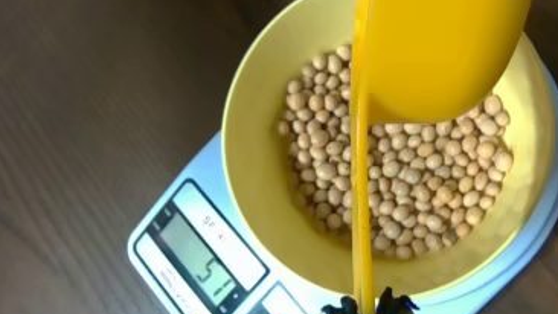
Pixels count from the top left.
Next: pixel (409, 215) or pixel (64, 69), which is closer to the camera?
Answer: Of pixel (64, 69) and pixel (409, 215), the one nearer the lens is pixel (409, 215).
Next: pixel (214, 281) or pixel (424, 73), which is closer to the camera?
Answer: Of pixel (424, 73) and pixel (214, 281), the one nearer the lens is pixel (424, 73).
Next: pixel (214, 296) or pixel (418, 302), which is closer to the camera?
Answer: Of pixel (418, 302) and pixel (214, 296), the one nearer the lens is pixel (418, 302).
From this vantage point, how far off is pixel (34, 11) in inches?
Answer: Judging by eye, pixel (34, 11) is 14.1 inches from the camera.
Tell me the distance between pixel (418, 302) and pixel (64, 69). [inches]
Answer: A string stretched from pixel (418, 302) to pixel (64, 69) would measure 10.5 inches.
